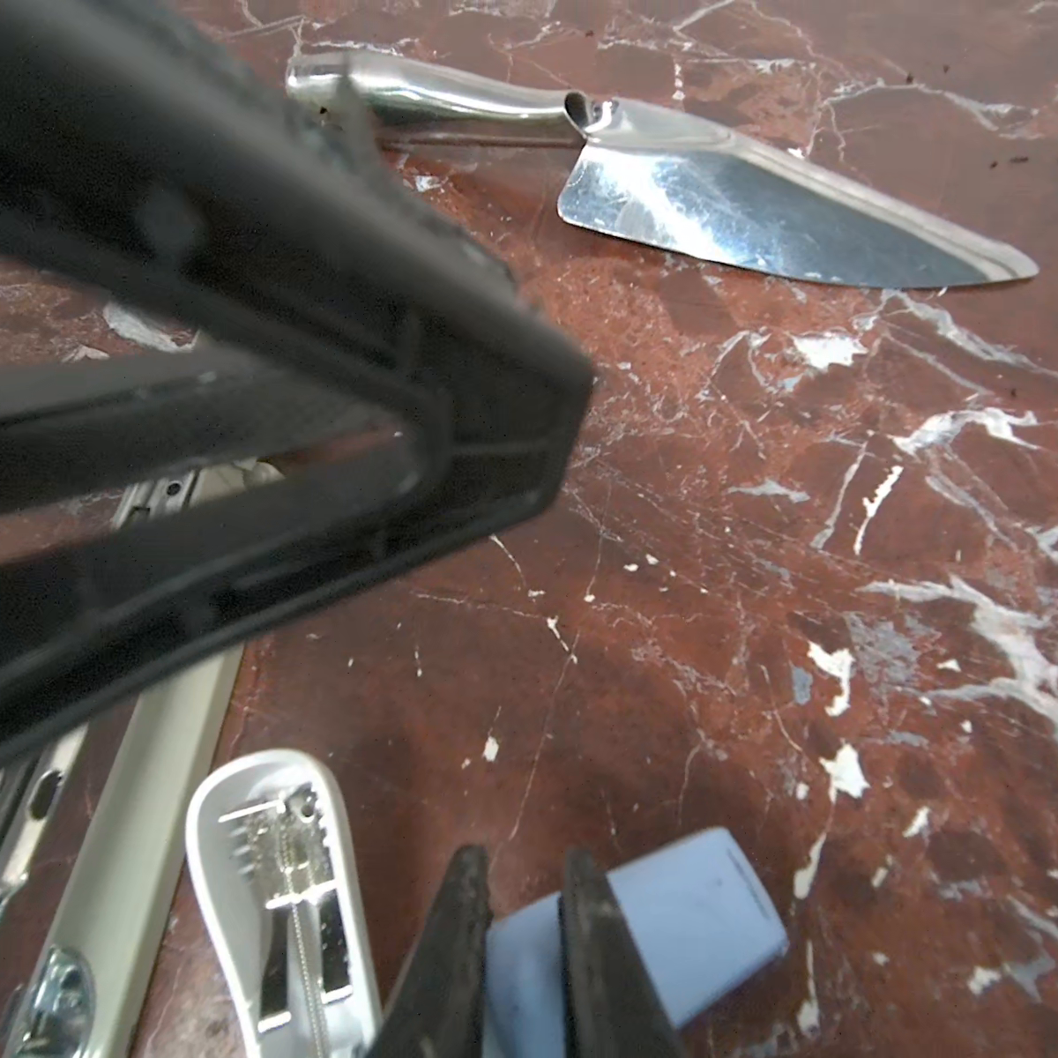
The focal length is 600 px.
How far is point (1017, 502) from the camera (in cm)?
16.5
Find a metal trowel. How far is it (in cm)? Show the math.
Position in the image: (674, 182)
Edges: (287, 80), (1034, 274)
Span in the image = √((1034 − 287)² + (274 − 80)²) = 772 px
Physical span ≈ 29.4 cm
Distance = focal length × physical span / span in the image = 600 × 29.4 / 772 = 22.8 cm
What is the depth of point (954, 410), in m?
0.181
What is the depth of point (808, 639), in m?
0.153
